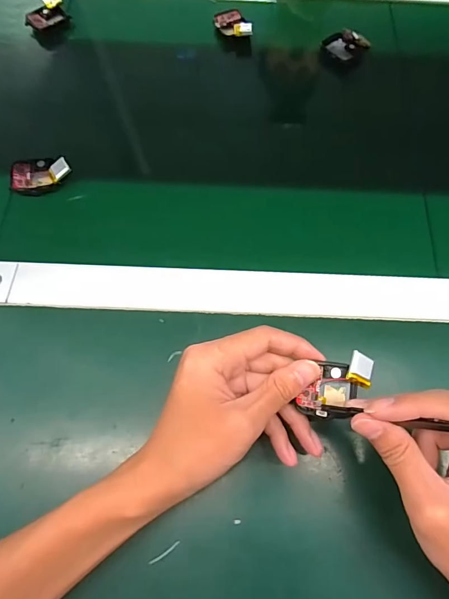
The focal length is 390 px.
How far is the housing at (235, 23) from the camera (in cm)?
47.1
